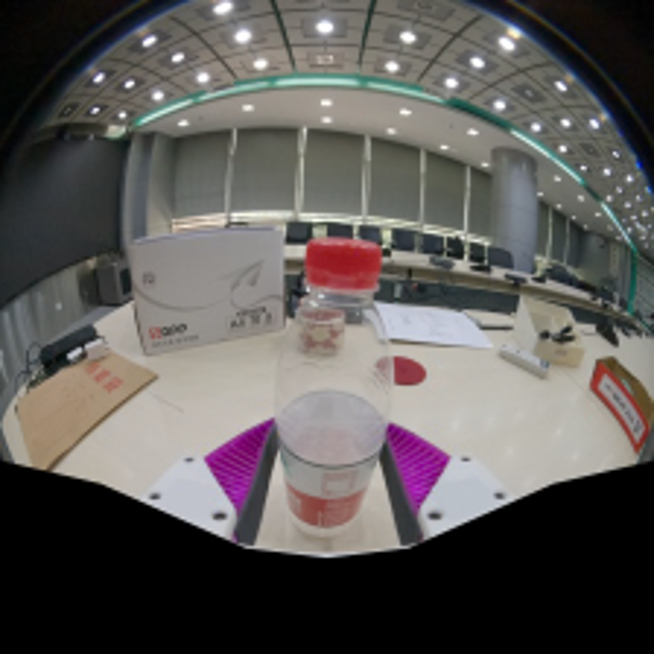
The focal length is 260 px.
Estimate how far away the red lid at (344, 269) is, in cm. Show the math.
Physical span ≈ 1.7 cm
Endpoints: (344, 240), (344, 287)
Span in the image = 287 − 240 = 47 px
Depth = focal length × physical span / span in the image = 260 × 1.7 / 47 = 9.4 cm
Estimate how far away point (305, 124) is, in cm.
364.1
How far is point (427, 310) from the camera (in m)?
0.705
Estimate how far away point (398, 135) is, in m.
3.828
